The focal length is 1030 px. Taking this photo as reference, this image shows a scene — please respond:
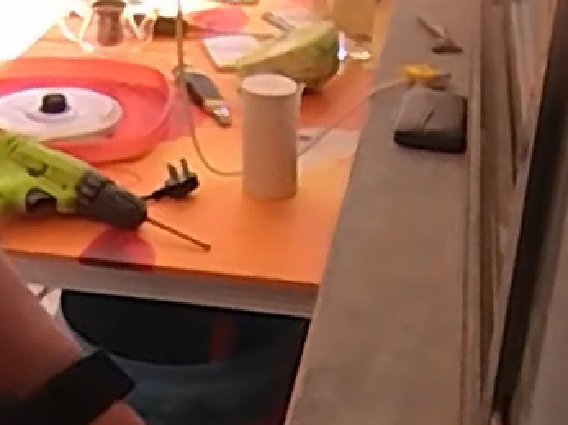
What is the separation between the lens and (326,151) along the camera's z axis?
4.069 feet

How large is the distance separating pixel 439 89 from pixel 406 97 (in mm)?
53

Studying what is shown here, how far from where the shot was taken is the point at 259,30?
166.8cm

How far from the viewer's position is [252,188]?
1177 mm

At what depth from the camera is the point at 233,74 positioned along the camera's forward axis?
4.702 feet

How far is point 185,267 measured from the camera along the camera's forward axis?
1.024 meters

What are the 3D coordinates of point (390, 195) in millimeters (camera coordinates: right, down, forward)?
(98, -16, 941)

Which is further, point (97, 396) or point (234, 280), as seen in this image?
point (234, 280)

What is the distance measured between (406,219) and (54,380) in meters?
0.555

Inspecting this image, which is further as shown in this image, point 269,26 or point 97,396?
point 269,26

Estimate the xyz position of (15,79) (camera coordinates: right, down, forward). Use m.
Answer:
(-0.339, -0.169, 1.318)

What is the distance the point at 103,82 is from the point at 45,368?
1006 millimetres

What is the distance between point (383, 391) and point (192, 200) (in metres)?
0.470

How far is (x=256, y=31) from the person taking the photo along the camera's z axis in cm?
166.4

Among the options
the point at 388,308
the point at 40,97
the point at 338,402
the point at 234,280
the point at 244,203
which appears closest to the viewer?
the point at 338,402

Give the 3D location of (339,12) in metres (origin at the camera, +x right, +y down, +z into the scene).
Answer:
(0.090, -0.321, 1.647)

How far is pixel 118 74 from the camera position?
1379mm

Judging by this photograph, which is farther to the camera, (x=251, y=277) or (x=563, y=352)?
(x=251, y=277)

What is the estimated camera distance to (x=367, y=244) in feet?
2.923

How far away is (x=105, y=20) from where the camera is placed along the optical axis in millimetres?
1563

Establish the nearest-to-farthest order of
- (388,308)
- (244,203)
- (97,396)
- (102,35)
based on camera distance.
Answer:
1. (97,396)
2. (388,308)
3. (244,203)
4. (102,35)

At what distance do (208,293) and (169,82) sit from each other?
1.512ft

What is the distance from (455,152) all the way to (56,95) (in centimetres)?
53.2
